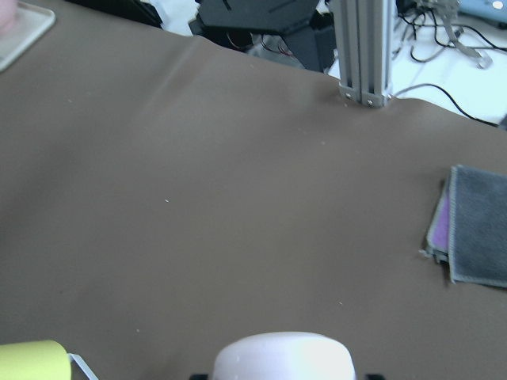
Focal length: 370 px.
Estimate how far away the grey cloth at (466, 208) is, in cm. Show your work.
True size ≈ 13.2 cm
Opposite edges: (466, 166), (466, 281)
Size in pixels = 281 − 166 = 115 px
Distance = focal length × true size / size in pixels = 370 × 13.2 / 115 = 42.5 cm
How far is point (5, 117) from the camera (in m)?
0.762
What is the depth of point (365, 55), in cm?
45.2
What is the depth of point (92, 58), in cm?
78.5
